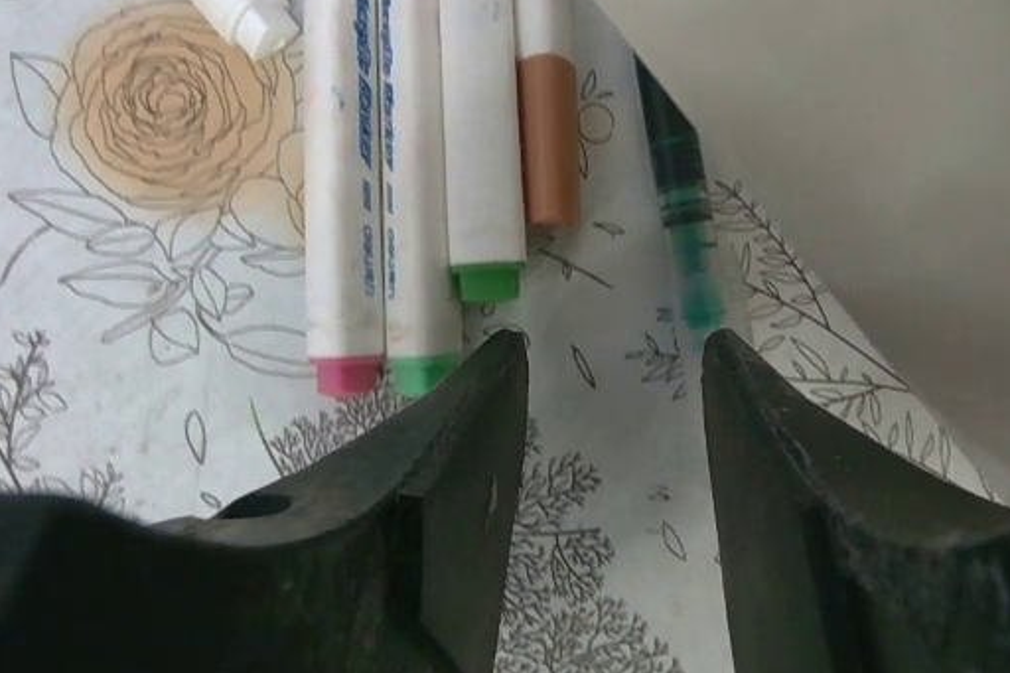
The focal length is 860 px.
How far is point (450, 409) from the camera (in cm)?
10.3
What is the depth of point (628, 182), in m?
0.166
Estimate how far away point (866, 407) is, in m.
0.169
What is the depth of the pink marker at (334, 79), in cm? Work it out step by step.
Physical size ≈ 1.2 cm
Edges: (306, 80), (375, 79)
Apparent size = √((375 - 306)² + (80 - 79)²) = 69 px
Distance = focal length × physical size / apparent size = 860 × 1.2 / 69 = 15.0 cm
